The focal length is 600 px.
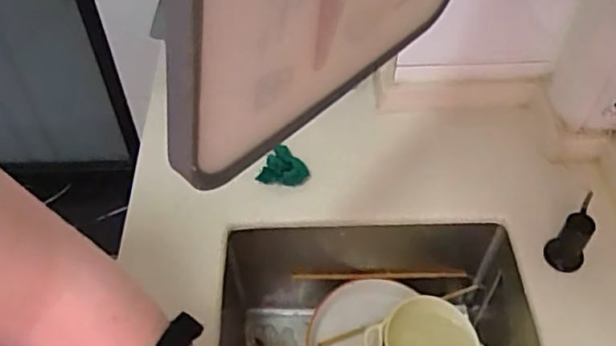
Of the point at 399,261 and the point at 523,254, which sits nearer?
the point at 523,254

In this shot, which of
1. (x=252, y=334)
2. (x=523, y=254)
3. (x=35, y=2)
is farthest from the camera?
(x=35, y=2)

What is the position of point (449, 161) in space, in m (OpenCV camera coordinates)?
(0.180, -0.015, 0.773)

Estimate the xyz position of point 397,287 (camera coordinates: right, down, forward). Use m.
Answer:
(0.125, 0.160, 0.845)

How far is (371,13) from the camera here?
45.9 cm

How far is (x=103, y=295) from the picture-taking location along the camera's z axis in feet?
1.27

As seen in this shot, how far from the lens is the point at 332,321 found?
81.1 centimetres

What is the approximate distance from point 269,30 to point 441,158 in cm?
46.8

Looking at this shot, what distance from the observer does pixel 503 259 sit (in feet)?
2.48

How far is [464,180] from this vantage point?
0.75 m

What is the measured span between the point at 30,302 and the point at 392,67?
55.9 cm

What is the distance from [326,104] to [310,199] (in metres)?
0.27

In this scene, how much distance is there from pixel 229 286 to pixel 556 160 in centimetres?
46.8

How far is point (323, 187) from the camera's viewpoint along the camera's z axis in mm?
751

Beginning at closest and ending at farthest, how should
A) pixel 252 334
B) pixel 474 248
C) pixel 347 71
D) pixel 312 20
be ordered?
pixel 312 20, pixel 347 71, pixel 474 248, pixel 252 334

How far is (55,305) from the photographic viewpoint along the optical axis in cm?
37.3

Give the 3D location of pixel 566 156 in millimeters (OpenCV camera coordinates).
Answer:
(331, -21, 773)

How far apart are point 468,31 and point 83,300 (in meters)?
0.59

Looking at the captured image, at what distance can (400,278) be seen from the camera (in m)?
0.84

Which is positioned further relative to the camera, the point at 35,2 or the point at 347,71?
the point at 35,2

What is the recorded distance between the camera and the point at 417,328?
78.4cm

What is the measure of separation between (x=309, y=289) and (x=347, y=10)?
0.54m

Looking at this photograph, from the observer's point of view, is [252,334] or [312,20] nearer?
[312,20]
